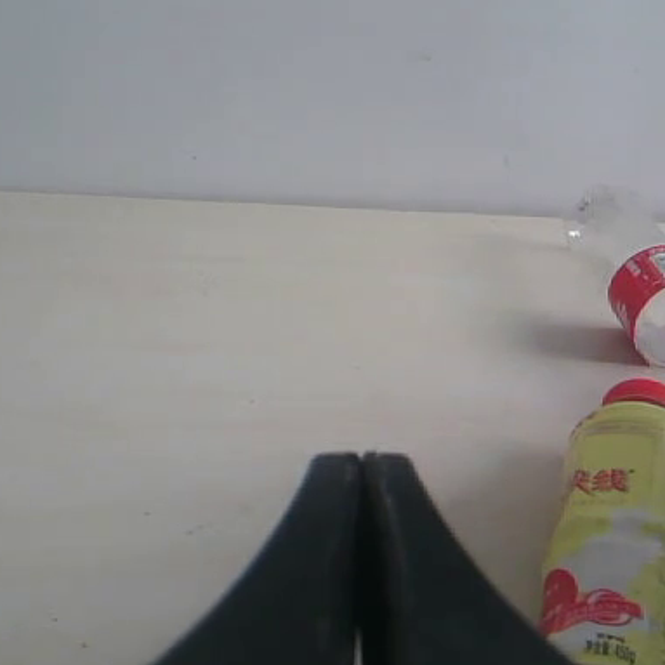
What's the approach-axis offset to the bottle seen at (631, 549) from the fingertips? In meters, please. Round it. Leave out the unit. 0.16
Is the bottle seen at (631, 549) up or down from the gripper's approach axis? down
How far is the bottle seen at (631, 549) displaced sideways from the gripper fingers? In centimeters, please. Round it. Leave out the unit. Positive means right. 10
